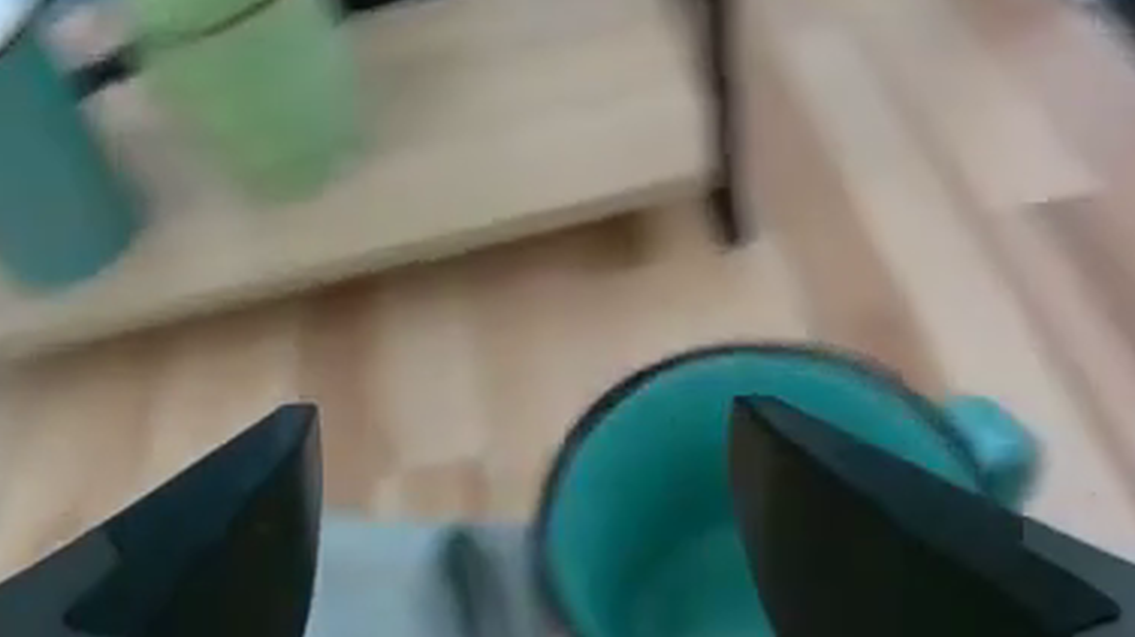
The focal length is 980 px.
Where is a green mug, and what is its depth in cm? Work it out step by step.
Position in the image: (242, 49)
Endpoints: (149, 94), (344, 39)
Span in the image = √((344 − 149)² + (94 − 39)²) = 203 px
True span ≈ 8.7 cm
Distance = focal length × true span ÷ span in the image = 980 × 8.7 ÷ 203 = 42.0 cm
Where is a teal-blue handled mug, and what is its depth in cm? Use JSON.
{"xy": [650, 596], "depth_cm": 32.1}
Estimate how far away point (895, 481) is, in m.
0.082
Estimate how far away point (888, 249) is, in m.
0.401
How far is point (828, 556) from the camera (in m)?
0.084
